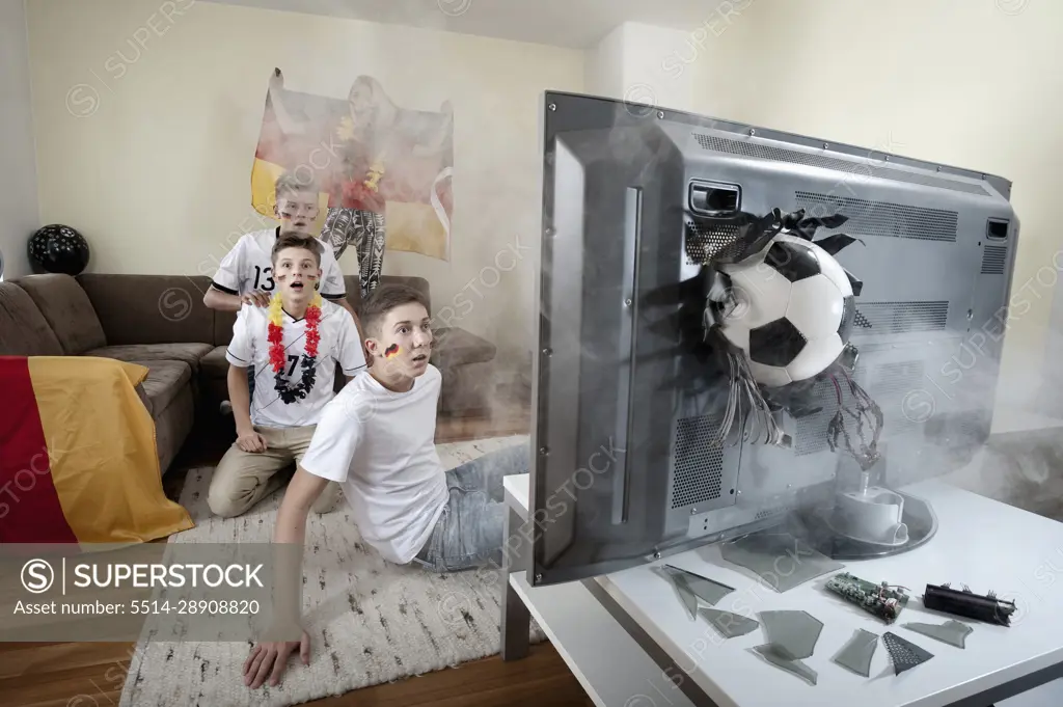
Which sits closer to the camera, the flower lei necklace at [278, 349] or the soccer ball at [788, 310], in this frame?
The soccer ball
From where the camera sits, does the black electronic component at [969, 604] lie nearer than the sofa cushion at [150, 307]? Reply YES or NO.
YES
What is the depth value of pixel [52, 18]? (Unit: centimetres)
378.7 cm
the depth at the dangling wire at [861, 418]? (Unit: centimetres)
104.2 cm
